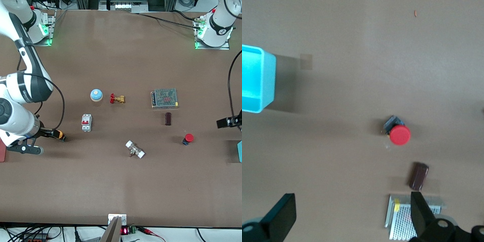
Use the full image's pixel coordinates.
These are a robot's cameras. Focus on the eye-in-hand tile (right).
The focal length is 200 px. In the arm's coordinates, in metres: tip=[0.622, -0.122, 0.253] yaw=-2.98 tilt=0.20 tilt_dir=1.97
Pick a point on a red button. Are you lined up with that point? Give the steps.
Red button: pixel (399, 135)
Spot straight below the gripper: (355, 118)
Error right in the image ≈ 0.079 m
Error up in the image ≈ -0.017 m
Image right, in the arm's axes = (cos(yaw), sin(yaw)) = (cos(-2.98), sin(-2.98)) = (-0.987, -0.161)
Image up, in the arm's axes = (-sin(yaw), cos(yaw)) = (0.161, -0.987)
Move = error right × image right + error up × image up = 0.079 × (-0.987, -0.161) + (-0.017) × (0.161, -0.987) = (-0.081, 0.004) m
New position = tip + move = (0.622, -0.122) + (-0.081, 0.004) = (0.541, -0.118) m
Distance to move = √((-0.081)² + 0.004²) = 0.081 m
Lined up (within 0.02 m)? 0.081 ≥ 0.02, so no
